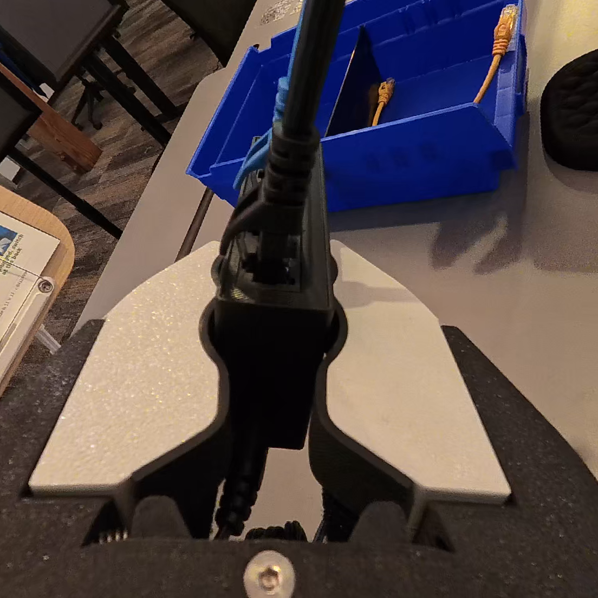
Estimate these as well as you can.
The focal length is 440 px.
Operator: The spot at pixel 355,581 — depth? Report lengths in m. Roughly is fine. Tell me briefly.
Robot: Approximately 0.05 metres.
Operator: Compared with the black switch at 270,322, is the divider at 358,88 closer to the camera? Write 1 for yes and 0 for no.
Robot: 0
Operator: How much distance separates the camera from the spot at pixel 512,192? Report lengths in m. Roughly is fine. Tell me briefly.
Robot: Maybe 0.36 metres.
Operator: Give the depth of the spot at pixel 525,195 relative to the camera. Report lengths in m. Roughly is fine. Tell me briefly.
Robot: I'd estimate 0.35 metres.
Operator: How far do you reckon the divider at 358,88 is from the black switch at 270,322? Report lengths in m. Roughly is fine. Tell me briefly.
Robot: Best guess: 0.43 metres.
Operator: Checking: how far is the spot at pixel 560,364 from my camera right now? Report lengths in m. Roughly is fine. Tell me briefly.
Robot: Around 0.28 metres.
Operator: Camera distance of the blue bin at 419,159? Report lengths in m. Roughly is fine. Tell me briefly.
Robot: About 0.35 metres from the camera.
